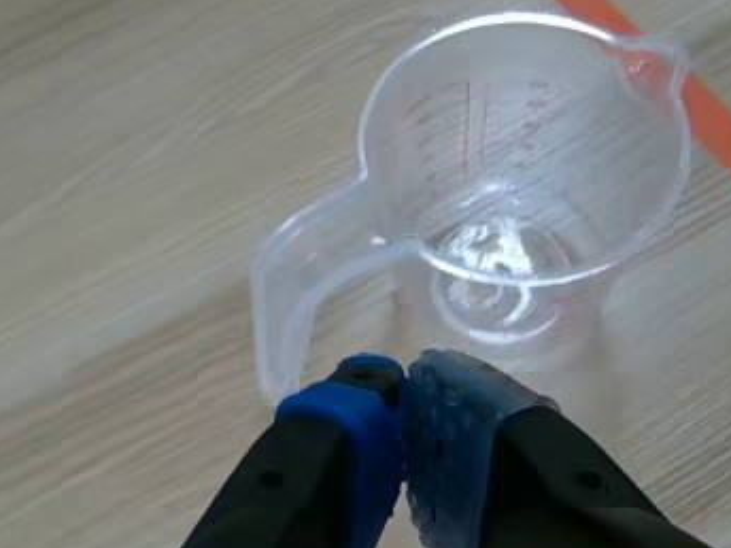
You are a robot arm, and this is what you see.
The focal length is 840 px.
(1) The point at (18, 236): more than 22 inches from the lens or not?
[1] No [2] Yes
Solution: 1
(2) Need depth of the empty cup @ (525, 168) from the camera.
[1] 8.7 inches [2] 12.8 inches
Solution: 2
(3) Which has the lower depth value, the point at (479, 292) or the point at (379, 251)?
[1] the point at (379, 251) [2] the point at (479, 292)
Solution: 1
